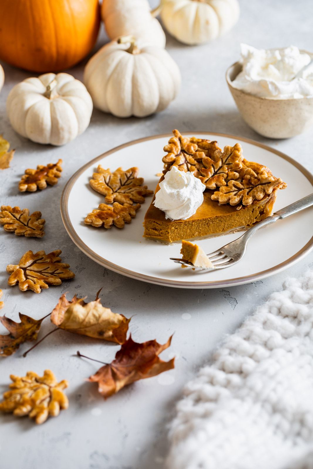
### With the gripper opened to 7 centimetres, will the whipped cream dollop at x=179, y=194 fit between the fingers? Return JSON.
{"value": true}

### distance from camera to the slice of pumpkin pie, in cm? Return JSON.
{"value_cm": 54.2}

### Out of the whipped cream dollop at x=179, y=194 and the white mini pumpkin at x=132, y=79, which is closer in? Return JSON.
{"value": "whipped cream dollop"}

